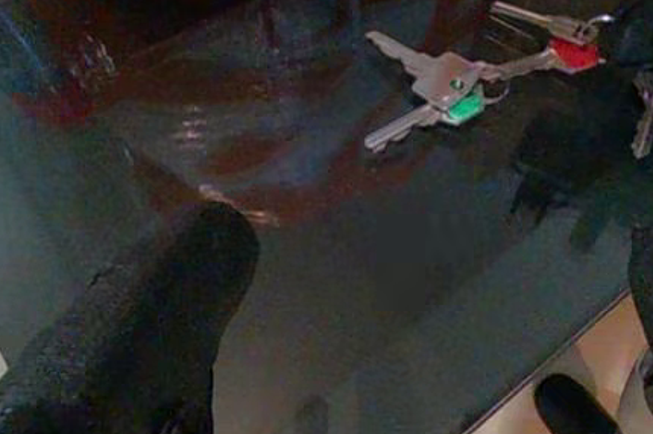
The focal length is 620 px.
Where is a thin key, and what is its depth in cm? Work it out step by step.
Pixel: (425, 114)
Opposite edges: (367, 145), (437, 109)
Apparent size = √((437 − 367)² + (145 − 109)²) = 79 px
Real size ≈ 3.1 cm
Distance = focal length × real size / apparent size = 620 × 3.1 / 79 = 24.3 cm
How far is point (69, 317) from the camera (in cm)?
6.6
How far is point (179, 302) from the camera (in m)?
0.076
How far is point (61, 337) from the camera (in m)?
0.064
